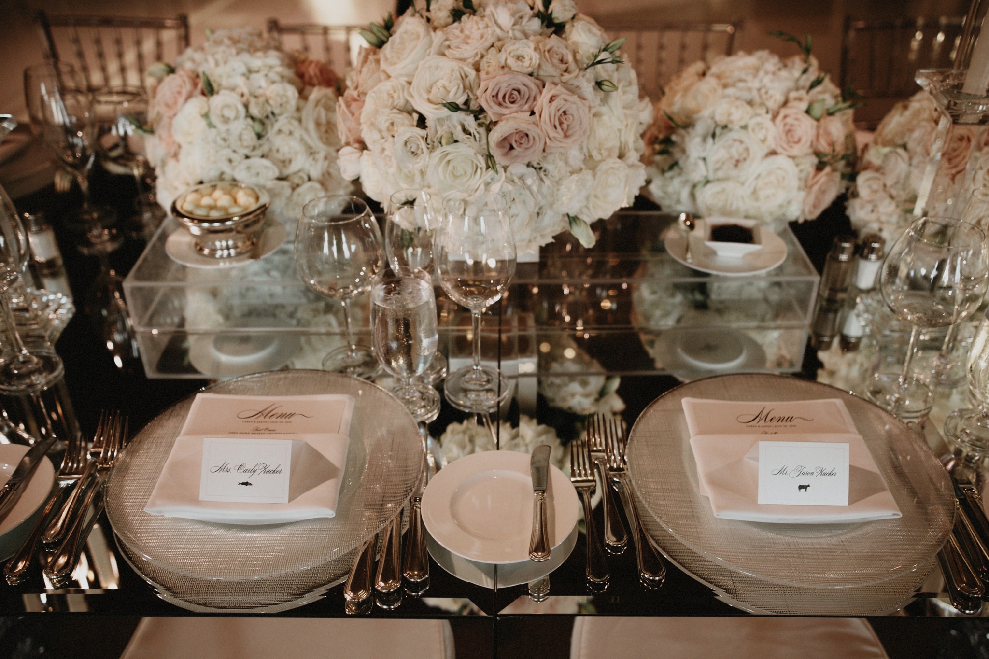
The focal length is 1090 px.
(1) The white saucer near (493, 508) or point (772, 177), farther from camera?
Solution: point (772, 177)
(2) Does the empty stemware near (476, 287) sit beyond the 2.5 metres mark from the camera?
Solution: no
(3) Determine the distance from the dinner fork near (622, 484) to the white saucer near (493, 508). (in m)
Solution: 0.15 metres
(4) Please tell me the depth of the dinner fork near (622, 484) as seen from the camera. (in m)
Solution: 1.12 metres
